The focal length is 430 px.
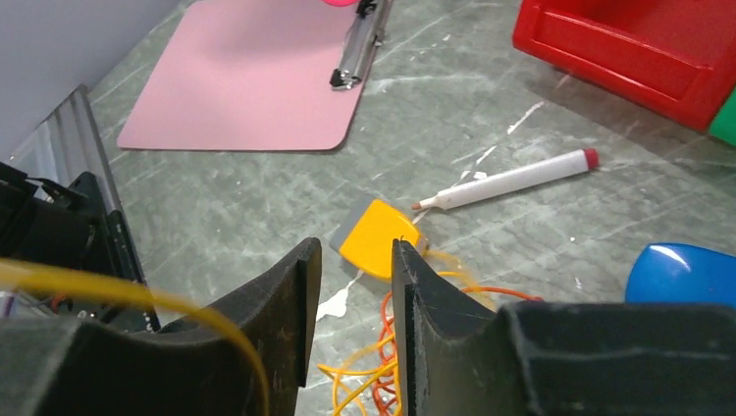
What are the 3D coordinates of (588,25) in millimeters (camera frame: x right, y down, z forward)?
(121, -101, 229)

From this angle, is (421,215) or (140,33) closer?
(421,215)

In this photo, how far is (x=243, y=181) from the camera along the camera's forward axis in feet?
1.208

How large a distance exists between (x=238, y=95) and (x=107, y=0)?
293mm

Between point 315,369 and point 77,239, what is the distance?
0.272m

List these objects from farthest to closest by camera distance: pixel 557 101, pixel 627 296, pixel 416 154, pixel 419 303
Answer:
pixel 416 154
pixel 557 101
pixel 627 296
pixel 419 303

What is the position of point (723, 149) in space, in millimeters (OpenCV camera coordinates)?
(185, -30, 216)

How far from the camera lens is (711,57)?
235 millimetres

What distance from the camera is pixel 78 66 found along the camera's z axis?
577 millimetres

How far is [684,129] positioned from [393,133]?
0.179 m

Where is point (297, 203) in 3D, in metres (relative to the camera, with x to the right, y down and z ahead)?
(-0.054, -0.004, 0.331)

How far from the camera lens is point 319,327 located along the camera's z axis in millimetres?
279

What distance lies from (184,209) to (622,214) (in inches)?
13.53

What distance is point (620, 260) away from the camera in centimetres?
21.7

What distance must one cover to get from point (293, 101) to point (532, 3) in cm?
21.1

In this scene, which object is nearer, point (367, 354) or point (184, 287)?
point (367, 354)

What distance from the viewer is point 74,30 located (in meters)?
0.548

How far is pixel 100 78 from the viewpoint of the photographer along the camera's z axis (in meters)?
0.604

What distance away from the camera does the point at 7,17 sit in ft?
1.655

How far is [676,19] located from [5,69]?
2.339ft

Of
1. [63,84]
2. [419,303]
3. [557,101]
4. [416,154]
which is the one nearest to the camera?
[419,303]

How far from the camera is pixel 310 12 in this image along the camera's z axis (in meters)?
0.425
